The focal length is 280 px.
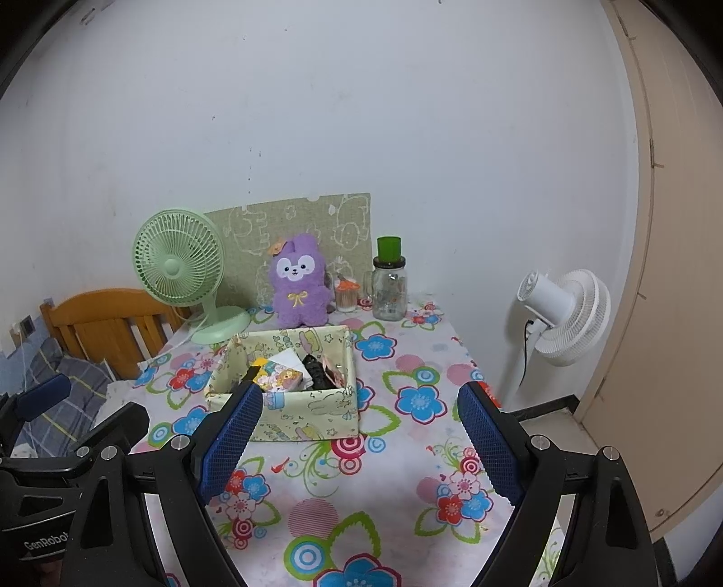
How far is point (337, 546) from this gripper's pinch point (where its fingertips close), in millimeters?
234

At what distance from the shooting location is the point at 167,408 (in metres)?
0.399

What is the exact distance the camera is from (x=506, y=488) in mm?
65

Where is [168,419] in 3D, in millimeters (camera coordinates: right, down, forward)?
(-334, 193, 375)

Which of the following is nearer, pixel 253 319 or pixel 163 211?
pixel 163 211

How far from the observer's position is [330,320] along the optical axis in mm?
662

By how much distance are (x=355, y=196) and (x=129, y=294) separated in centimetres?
76.2

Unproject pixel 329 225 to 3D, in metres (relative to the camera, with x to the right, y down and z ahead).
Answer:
(-0.076, -0.211, 0.676)

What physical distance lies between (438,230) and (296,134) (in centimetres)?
44.0

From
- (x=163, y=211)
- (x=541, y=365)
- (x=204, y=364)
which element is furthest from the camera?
(x=541, y=365)

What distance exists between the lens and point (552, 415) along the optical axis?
1.113 metres

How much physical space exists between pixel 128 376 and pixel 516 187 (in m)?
1.509

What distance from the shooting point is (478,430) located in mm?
92

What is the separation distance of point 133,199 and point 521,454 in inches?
37.50

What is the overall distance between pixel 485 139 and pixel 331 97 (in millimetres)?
413

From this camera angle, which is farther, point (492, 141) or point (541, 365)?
point (541, 365)

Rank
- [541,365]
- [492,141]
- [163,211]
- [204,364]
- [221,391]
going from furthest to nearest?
[541,365] → [492,141] → [204,364] → [163,211] → [221,391]

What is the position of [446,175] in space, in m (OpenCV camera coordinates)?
(0.222, -0.343, 0.631)

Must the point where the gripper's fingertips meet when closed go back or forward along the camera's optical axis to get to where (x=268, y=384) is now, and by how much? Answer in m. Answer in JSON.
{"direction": "forward", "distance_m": 0.207}

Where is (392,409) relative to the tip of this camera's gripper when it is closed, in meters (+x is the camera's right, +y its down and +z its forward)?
(0.050, 0.116, 0.273)

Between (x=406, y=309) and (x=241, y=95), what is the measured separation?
69.0 centimetres

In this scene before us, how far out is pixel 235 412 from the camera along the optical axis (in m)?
0.087

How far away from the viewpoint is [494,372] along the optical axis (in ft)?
3.044

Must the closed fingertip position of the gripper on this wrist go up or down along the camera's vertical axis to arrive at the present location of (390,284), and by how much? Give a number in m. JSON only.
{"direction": "up", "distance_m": 0.091}

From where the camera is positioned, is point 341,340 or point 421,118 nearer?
point 341,340

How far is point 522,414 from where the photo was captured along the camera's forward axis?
1109 millimetres

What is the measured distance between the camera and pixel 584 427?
3.188 ft
